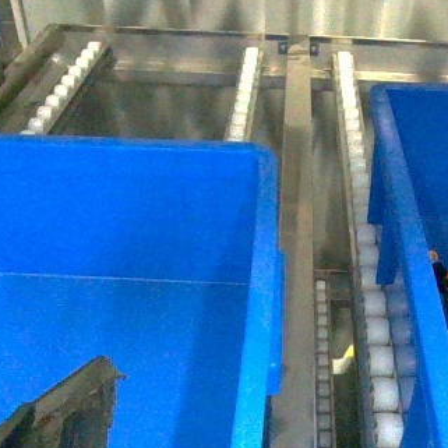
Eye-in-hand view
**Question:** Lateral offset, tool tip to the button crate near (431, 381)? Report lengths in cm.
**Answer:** Right 7.5 cm.

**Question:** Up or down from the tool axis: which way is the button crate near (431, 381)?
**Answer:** Down.

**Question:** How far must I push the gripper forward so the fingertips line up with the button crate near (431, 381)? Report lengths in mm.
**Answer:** 172 mm.

